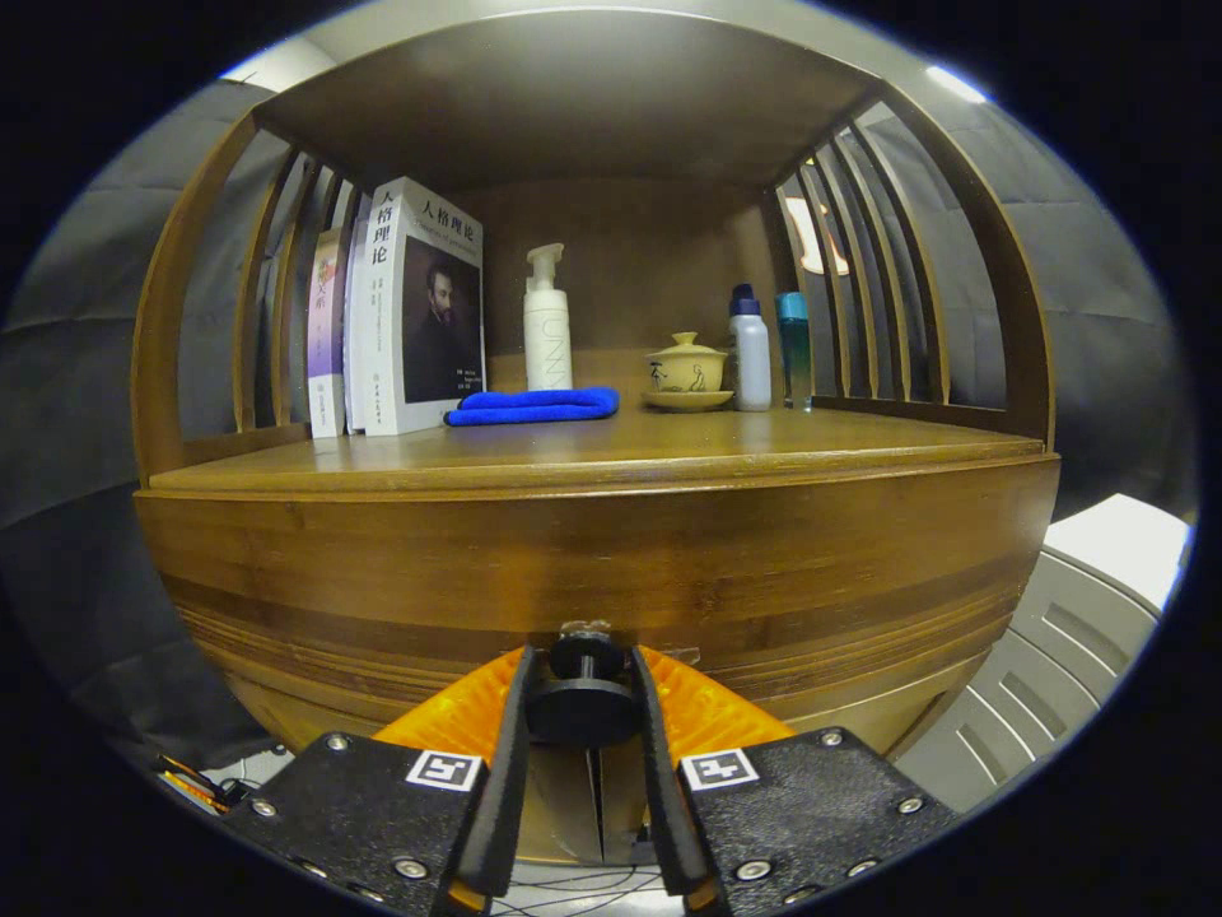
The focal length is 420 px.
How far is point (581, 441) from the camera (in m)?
0.195
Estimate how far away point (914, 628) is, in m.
0.134
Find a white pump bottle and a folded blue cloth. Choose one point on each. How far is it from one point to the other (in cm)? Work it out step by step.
White pump bottle: pixel (546, 320), depth ≈ 36.5 cm
Folded blue cloth: pixel (532, 406), depth ≈ 33.4 cm
Offset in the image plane ≈ 10.3 cm
Depth offset = 36.5 − 33.4 = 3.1 cm
Straight-line distance = √(offset in the image plane² + depth offset²) = √(10.3² + 3.1²) = 10.8 cm
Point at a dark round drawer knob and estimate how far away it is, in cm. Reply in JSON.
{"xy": [583, 699], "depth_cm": 10.3}
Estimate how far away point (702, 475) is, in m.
0.128
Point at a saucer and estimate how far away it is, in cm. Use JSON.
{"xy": [690, 403], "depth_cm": 35.7}
